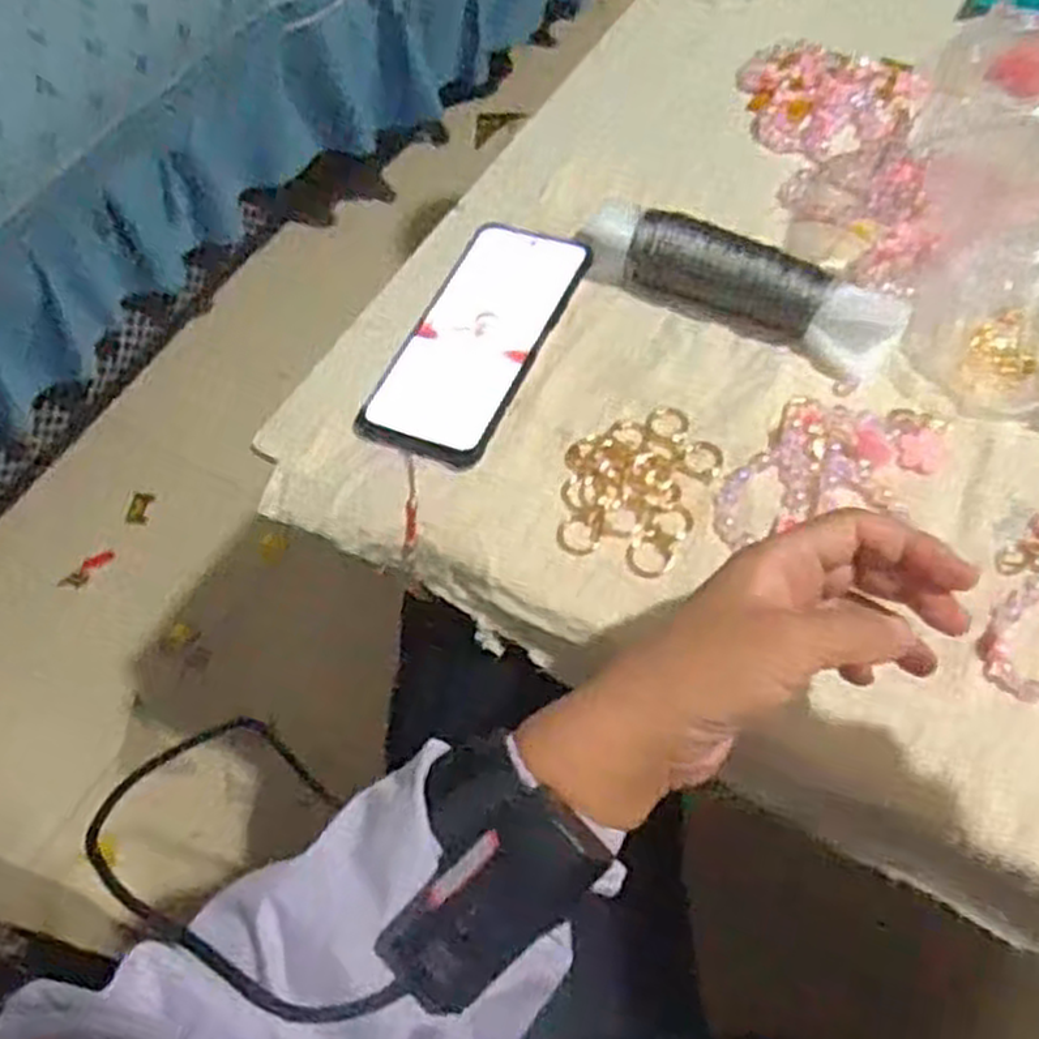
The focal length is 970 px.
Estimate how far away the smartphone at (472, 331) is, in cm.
54.6
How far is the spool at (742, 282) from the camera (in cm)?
54.3
